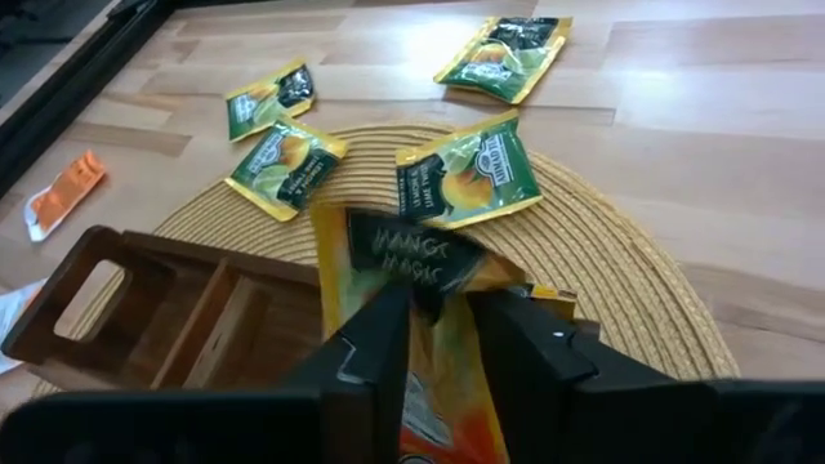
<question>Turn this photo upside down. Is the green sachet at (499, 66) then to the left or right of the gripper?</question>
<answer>left</answer>
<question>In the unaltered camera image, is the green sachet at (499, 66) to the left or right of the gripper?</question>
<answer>right</answer>
